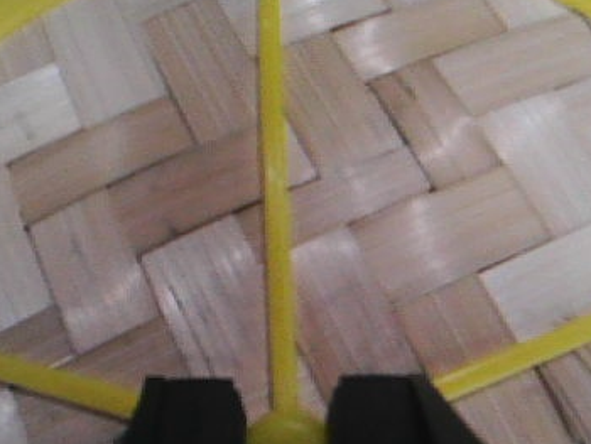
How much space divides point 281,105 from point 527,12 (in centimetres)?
5.3

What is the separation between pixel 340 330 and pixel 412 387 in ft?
0.09

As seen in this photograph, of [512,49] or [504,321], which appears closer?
[504,321]

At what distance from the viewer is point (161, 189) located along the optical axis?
0.475 ft

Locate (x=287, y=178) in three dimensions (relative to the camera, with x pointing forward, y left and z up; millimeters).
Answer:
(144, 1, 8)

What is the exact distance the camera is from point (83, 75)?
0.15 metres

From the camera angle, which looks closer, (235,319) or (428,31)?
(235,319)

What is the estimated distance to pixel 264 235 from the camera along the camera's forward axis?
14.1 centimetres

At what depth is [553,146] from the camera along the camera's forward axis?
0.15 m

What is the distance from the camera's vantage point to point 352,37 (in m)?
0.16

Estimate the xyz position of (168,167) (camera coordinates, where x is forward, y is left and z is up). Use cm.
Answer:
(14.6, 2.2, 1.0)

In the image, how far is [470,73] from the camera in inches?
6.14

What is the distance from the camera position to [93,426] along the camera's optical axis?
0.431 ft

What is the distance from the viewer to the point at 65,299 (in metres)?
0.14

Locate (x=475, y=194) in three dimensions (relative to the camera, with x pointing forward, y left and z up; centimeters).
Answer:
(14.6, -3.1, 0.5)

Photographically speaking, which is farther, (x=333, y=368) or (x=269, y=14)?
(x=269, y=14)

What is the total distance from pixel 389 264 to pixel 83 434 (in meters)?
0.06

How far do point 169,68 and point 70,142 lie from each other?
23 millimetres

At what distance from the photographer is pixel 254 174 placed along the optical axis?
145 millimetres

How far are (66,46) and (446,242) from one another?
7.9cm
